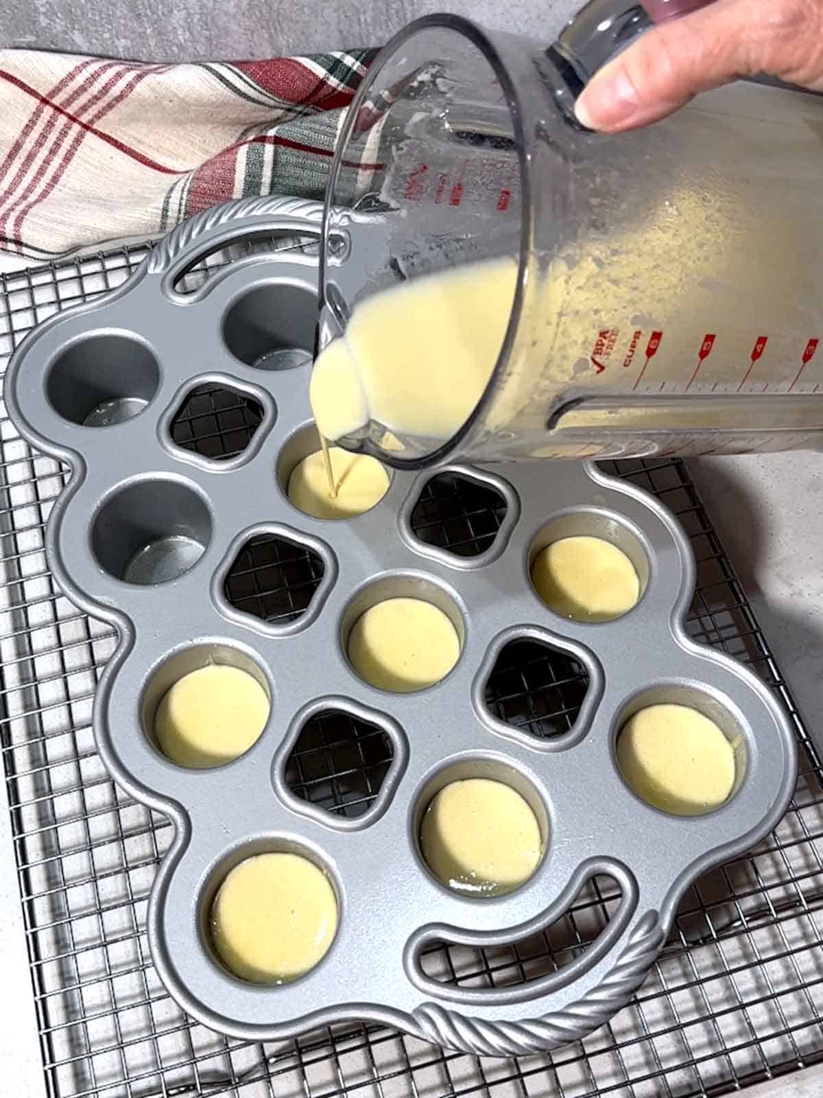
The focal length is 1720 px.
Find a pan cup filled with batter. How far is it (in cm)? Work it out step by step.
Pixel: (273, 917)
Opposite edges: (239, 977), (307, 858)
Size in the image = √((307 − 239)² + (977 − 858)²) = 137 px
Real size ≈ 5.2 cm
Depth = focal length × real size ÷ size in the image = 1720 × 5.2 ÷ 137 = 65.3 cm
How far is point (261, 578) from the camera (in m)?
0.77
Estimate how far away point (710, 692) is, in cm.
66.6
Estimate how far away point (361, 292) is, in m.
0.66
